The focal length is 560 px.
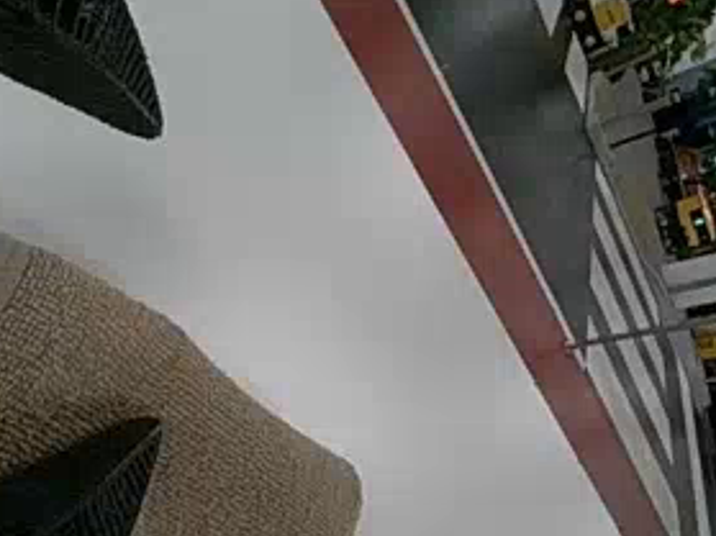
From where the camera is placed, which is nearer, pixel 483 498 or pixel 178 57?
pixel 178 57

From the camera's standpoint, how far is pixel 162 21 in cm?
29.7

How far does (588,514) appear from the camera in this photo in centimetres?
60.3

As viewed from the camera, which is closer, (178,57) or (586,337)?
(178,57)

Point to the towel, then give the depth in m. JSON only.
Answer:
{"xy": [237, 485], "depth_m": 0.214}

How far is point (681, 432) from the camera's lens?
220.51 inches

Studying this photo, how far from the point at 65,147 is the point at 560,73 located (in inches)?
243.90

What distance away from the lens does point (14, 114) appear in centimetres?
22.2

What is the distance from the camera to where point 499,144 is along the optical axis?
3378mm

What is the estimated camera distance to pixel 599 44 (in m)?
7.470

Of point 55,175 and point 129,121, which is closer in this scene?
point 129,121

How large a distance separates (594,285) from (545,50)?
248.5cm

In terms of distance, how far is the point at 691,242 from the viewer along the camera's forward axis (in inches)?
298.76

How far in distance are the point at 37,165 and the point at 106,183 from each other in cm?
2.8

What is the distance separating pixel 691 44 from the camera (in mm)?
7400

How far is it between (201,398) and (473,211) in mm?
2660

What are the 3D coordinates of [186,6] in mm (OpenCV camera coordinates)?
(-95, -146, 314)

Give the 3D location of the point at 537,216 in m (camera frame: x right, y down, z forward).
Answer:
(1.190, -0.339, 3.631)
